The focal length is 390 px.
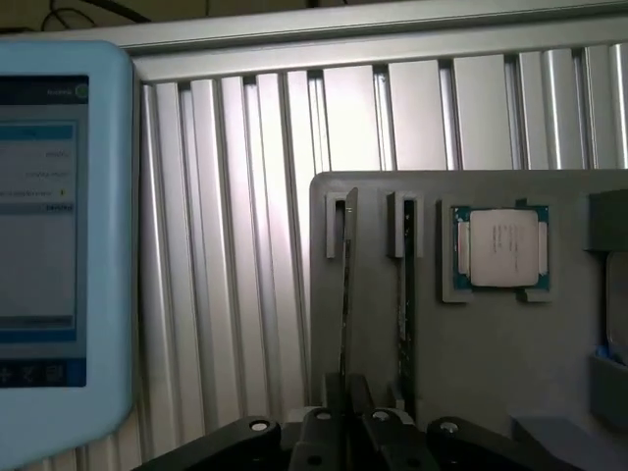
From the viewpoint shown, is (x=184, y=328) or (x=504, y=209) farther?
(x=184, y=328)

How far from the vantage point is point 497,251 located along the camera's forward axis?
21.0 centimetres

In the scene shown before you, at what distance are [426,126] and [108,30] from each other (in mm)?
203

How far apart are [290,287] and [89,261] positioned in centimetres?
11.0

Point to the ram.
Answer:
(346, 295)

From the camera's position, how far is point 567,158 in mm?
230

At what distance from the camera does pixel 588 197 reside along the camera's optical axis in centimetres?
22.2

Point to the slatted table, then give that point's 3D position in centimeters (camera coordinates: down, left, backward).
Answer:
(244, 254), at (0.9, 4.2, -23.5)

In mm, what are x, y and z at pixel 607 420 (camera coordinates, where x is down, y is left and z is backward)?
(105, -171, -222)

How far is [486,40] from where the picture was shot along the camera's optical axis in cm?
23.3

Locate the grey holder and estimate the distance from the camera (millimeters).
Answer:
(491, 383), 225 millimeters

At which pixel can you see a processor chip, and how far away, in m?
[500,246], 0.210 m

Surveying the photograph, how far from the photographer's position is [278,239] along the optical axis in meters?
0.234

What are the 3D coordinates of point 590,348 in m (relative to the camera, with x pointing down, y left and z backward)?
(0.063, -0.162, -0.223)

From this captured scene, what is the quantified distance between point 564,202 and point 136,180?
247 mm

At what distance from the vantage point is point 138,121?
0.731ft

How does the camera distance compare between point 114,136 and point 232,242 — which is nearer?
point 114,136

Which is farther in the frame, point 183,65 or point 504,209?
point 183,65

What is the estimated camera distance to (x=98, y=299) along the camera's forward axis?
198mm

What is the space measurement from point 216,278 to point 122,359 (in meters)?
0.066

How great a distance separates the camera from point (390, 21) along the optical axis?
9.16 inches
